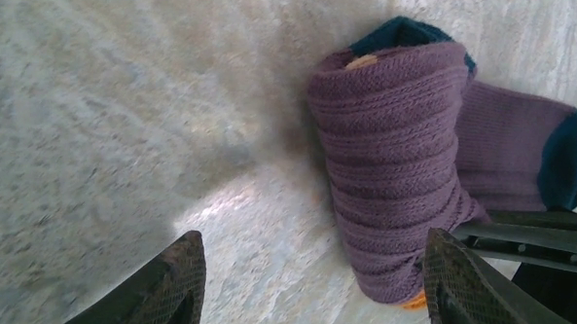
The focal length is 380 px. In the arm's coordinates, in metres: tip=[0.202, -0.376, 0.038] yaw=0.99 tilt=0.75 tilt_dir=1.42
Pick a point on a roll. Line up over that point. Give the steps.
Roll: pixel (399, 176)
Going straight down, the gripper lands at: (252, 211)
Gap right in the picture ≈ 0.028 m
Gap up in the picture ≈ 0.014 m
Picture right, in the arm's axes = (cos(yaw), sin(yaw)) = (cos(0.99), sin(0.99)) = (0.549, 0.836)
Picture up, in the arm's axes = (-sin(yaw), cos(yaw)) = (-0.836, 0.549)
Move = gap right × picture right + gap up × picture up = 0.028 × (0.549, 0.836) + 0.014 × (-0.836, 0.549) = (0.004, 0.031) m
Goal = tip + move = (0.202, -0.376) + (0.004, 0.031) = (0.206, -0.345) m
Distance to move = √(0.004² + 0.031²) = 0.031 m
Lined up before the move (within 0.02 m)? 0.031 ≥ 0.02, so no
